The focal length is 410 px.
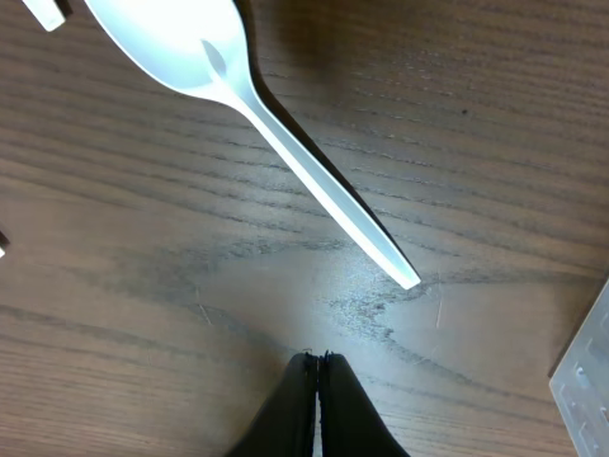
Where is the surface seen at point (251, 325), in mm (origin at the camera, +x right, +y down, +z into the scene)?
(-24, 45, 193)

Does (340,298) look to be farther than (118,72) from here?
Yes

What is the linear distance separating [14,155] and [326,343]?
0.15 metres

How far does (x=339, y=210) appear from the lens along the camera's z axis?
0.527 feet

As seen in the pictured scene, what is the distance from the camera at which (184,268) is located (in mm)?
181

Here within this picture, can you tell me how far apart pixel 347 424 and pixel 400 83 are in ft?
0.37

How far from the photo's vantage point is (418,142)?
147mm

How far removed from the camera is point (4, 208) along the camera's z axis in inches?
6.86

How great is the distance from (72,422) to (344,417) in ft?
0.78

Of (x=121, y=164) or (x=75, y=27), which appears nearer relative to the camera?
(x=75, y=27)

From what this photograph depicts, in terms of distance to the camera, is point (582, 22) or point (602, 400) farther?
point (602, 400)

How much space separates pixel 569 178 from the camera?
0.15m

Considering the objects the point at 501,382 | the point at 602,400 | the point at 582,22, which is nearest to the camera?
the point at 582,22

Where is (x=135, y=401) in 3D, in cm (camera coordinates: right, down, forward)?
(-9.2, 9.5, 22.6)

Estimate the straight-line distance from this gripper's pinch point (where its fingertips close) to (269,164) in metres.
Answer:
0.09

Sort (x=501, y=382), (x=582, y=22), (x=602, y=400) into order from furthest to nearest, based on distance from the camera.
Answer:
(x=501, y=382)
(x=602, y=400)
(x=582, y=22)

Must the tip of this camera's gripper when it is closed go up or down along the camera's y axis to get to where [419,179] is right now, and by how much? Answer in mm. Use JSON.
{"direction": "up", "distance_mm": 52}

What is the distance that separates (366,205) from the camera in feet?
0.52

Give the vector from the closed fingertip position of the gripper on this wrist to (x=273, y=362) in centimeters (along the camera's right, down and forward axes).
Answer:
(-1.6, 3.2, 10.8)

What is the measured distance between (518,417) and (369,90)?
181 millimetres

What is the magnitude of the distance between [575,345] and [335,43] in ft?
0.53

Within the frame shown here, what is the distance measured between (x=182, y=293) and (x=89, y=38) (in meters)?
0.11

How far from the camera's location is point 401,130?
0.14m

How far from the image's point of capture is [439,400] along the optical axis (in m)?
0.21

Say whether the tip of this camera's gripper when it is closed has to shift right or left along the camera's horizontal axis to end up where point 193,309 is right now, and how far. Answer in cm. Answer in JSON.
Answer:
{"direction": "left", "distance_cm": 5.2}

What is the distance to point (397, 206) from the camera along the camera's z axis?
6.25 inches

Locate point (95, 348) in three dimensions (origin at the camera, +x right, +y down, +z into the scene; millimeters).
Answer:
(-105, 60, 208)
